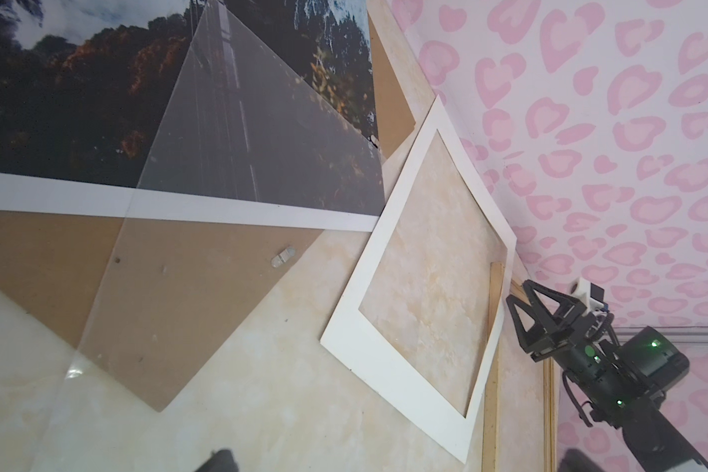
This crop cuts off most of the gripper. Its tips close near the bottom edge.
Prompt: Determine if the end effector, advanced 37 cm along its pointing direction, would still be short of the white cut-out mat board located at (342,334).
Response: no

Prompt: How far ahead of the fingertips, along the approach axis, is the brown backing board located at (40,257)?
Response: 9.3 cm

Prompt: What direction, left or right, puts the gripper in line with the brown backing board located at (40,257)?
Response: left

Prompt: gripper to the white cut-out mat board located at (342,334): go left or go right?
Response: left

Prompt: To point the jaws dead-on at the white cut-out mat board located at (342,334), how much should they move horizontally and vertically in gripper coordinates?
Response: 4.6 cm to the left and 10.1 cm down

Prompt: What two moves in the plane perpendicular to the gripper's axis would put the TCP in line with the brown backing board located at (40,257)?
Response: 17.3 cm to the left and 2.1 cm up

